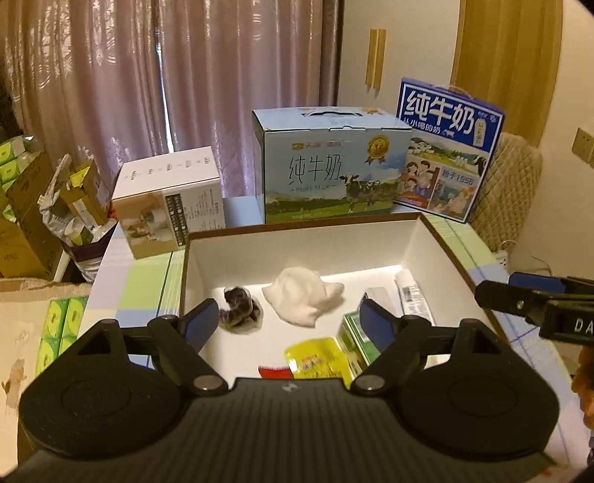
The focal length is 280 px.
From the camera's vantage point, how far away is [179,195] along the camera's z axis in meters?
0.406

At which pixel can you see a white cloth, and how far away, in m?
(300,297), 0.373 m

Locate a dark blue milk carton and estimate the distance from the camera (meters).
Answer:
[445,148], 0.485 meters

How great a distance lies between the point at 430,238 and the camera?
1.232 ft

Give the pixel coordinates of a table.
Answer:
(141, 286)

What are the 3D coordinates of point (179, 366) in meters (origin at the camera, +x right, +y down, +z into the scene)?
(-0.030, 0.035, 0.066)

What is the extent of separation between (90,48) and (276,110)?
121.6 centimetres

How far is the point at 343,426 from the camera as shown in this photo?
1.82 inches

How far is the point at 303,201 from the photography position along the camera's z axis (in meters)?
0.490

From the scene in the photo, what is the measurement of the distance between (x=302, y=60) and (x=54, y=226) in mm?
1245

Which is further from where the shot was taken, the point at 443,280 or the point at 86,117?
the point at 86,117

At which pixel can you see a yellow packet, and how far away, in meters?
[319,356], 0.319 meters

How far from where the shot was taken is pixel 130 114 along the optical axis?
3.713 ft

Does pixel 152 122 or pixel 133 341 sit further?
pixel 152 122

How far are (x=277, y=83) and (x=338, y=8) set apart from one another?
487 millimetres

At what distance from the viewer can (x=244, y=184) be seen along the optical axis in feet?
5.037

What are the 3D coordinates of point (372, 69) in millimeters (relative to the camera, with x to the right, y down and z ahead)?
(288, -588, 820)

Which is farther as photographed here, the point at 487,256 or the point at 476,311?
the point at 487,256

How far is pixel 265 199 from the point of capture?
0.468 metres

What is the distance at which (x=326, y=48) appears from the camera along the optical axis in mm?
1072

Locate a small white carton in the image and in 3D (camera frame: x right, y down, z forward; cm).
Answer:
[171, 207], at (-19.0, -4.6, 41.4)

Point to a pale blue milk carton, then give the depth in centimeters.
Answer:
[330,167], 45.8 centimeters

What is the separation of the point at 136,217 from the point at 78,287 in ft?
1.728
